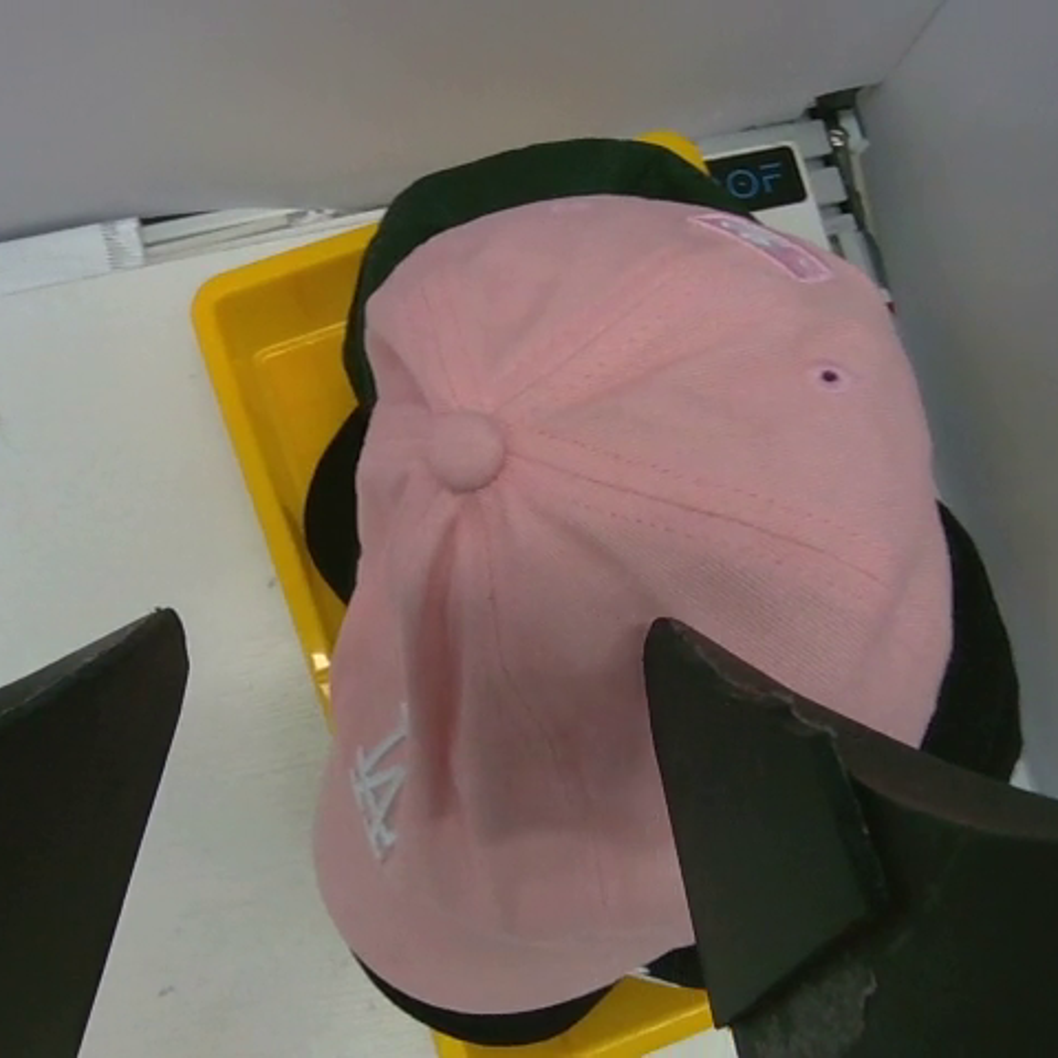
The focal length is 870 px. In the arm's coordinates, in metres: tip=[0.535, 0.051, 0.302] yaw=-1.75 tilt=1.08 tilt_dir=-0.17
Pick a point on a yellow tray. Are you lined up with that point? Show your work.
Yellow tray: pixel (267, 320)
Where the gripper would land if lowered vertically: (418, 647)
Error right in the image ≈ -0.087 m
Error up in the image ≈ 0.172 m
Image right, in the arm's axes = (cos(yaw), sin(yaw)) = (cos(-1.75), sin(-1.75)) = (-0.178, -0.984)
Image up, in the arm's axes = (-sin(yaw), cos(yaw)) = (0.984, -0.178)
Move = error right × image right + error up × image up = -0.087 × (-0.178, -0.984) + 0.172 × (0.984, -0.178) = (0.185, 0.055) m
New position = tip + move = (0.535, 0.051) + (0.185, 0.055) = (0.720, 0.106) m
Distance to move = √(0.185² + 0.055²) = 0.193 m
Lined up (within 0.02 m)? 0.193 ≥ 0.02, so no
